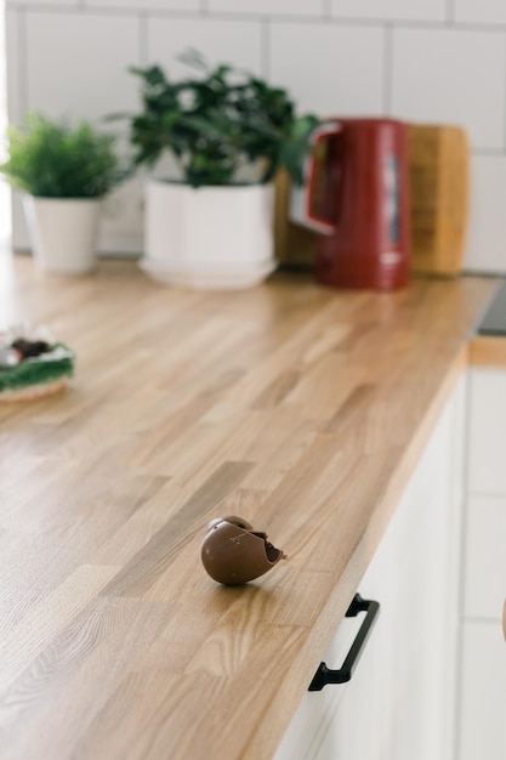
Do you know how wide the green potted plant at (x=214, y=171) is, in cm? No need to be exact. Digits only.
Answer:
27
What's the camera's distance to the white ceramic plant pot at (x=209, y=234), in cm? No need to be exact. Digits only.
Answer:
246
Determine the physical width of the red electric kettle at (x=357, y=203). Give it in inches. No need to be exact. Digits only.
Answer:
6
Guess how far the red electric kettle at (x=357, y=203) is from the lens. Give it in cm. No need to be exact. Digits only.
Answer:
247
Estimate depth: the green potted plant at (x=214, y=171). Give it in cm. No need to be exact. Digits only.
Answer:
246
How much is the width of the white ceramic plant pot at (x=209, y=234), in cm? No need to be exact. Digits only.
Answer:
15
